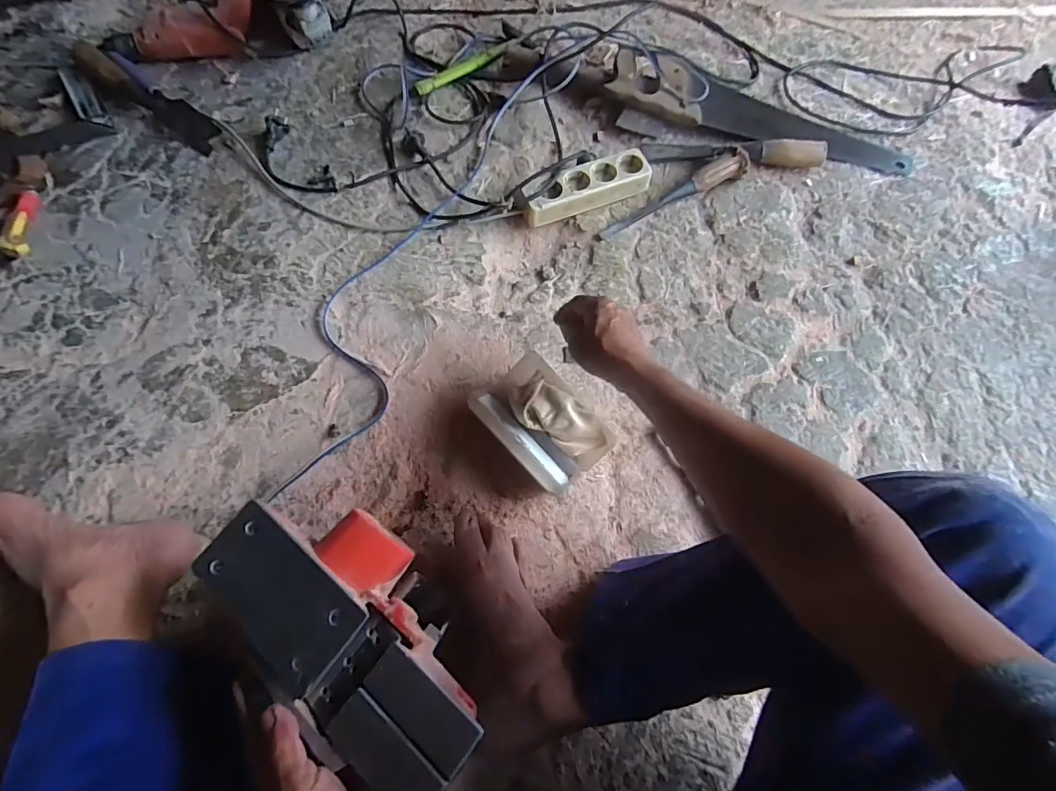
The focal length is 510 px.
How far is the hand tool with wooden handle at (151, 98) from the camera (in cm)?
82.1
